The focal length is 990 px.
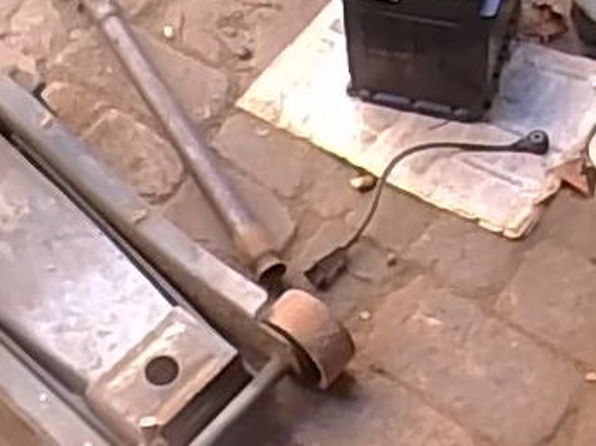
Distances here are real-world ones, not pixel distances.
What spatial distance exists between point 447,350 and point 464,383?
0.037 meters

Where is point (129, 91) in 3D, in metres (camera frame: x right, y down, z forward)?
(-0.192, -0.152, 1.158)

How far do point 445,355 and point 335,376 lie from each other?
0.383 feet

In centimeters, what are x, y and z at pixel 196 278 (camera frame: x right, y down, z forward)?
(-9.1, 5.0, 91.5)

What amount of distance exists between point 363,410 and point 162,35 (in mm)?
553

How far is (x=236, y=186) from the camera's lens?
107.5 cm

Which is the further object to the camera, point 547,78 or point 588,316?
point 547,78

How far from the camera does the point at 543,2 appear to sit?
118.0 centimetres

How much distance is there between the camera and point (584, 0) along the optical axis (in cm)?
110.8

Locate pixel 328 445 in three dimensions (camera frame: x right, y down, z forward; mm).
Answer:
(29, 199, 897)

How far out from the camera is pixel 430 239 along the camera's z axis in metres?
1.014

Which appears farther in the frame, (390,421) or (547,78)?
(547,78)

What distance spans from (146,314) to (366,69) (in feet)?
1.175

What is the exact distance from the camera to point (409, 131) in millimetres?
1090

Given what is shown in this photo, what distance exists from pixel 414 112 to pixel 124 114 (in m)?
0.330

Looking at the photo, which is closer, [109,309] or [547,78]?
[109,309]

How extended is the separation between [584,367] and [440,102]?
1.105ft

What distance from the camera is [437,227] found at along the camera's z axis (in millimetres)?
1021

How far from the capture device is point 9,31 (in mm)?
1250

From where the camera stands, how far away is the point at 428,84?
3.490ft

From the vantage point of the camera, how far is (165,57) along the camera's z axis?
46.54 inches
